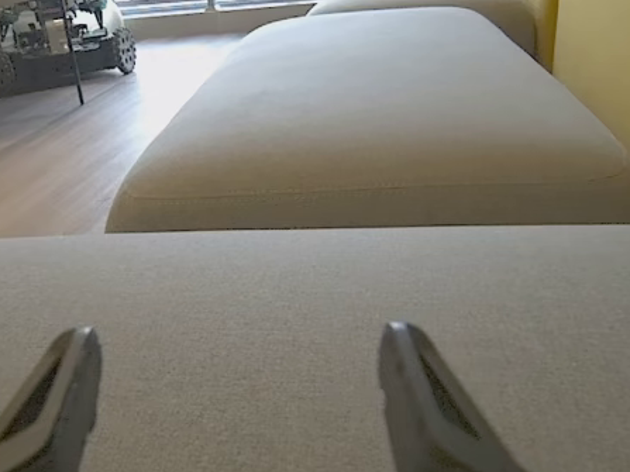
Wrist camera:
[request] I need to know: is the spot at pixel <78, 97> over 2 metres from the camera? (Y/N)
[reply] Y.
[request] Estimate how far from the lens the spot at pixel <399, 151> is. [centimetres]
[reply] ~74.2 centimetres.
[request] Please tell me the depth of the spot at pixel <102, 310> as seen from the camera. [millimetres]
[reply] ~400 millimetres.
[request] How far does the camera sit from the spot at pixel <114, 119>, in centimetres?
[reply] ~245.8 centimetres.
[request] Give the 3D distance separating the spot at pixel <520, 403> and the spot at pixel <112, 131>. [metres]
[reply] ~2.161 metres.
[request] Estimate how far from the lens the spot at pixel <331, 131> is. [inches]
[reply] ~31.3 inches.
